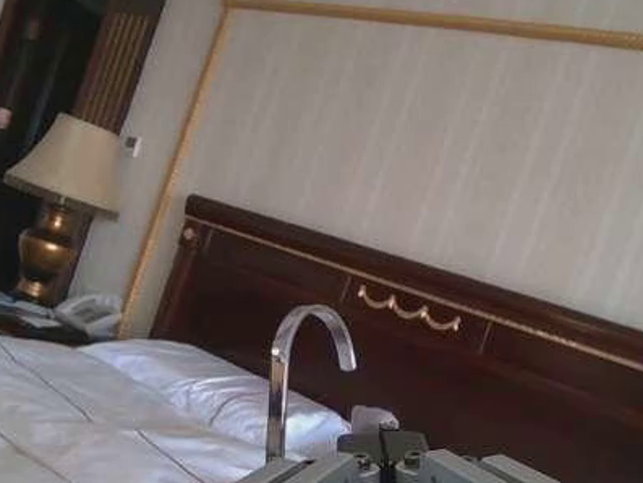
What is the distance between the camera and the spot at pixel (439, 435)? About 1.82 m
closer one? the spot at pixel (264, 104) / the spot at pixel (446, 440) The spot at pixel (446, 440)
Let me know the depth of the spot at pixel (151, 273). About 2.58 m
